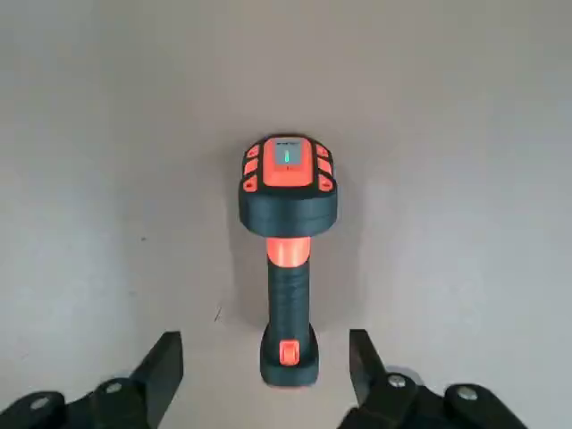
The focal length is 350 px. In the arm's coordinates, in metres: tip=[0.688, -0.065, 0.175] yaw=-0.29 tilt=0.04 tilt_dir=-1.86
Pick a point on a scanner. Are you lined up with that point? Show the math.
Scanner: pixel (287, 258)
Spot straight below the gripper: (275, 273)
Gap right in the picture ≈ 0.009 m
Gap up in the picture ≈ 0.012 m
Picture right, in the arm's axes = (cos(yaw), sin(yaw)) = (cos(-0.29), sin(-0.29)) = (0.958, -0.286)
Picture up, in the arm's axes = (-sin(yaw), cos(yaw)) = (0.286, 0.958)
Move = gap right × picture right + gap up × picture up = 0.009 × (0.958, -0.286) + 0.012 × (0.286, 0.958) = (0.012, 0.009) m
Goal = tip + move = (0.688, -0.065) + (0.012, 0.009) = (0.700, -0.056) m
Length of the move = √(0.012² + 0.009²) = 0.015 m
Lined up (within 0.02 m)? 0.015 < 0.02, so yes
